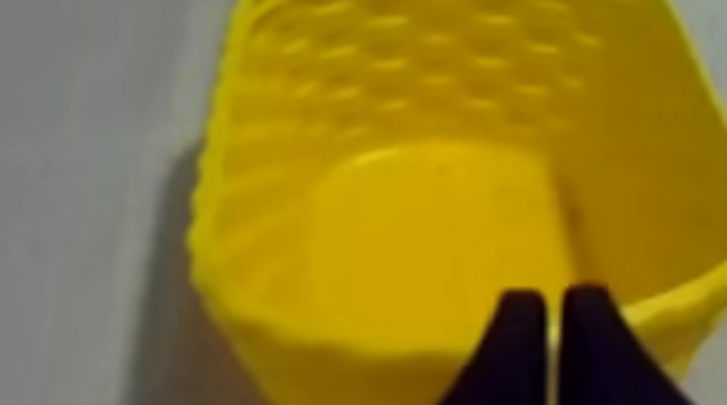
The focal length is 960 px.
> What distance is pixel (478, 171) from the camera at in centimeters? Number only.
48.2
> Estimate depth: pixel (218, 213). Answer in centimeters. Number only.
31.3
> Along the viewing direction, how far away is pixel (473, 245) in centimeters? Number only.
44.8
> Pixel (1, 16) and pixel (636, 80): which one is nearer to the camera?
pixel (636, 80)
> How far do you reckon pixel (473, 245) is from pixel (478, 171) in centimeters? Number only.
5.0
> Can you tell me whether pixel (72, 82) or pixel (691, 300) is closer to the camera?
pixel (691, 300)
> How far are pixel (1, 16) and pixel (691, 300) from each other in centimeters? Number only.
50.9
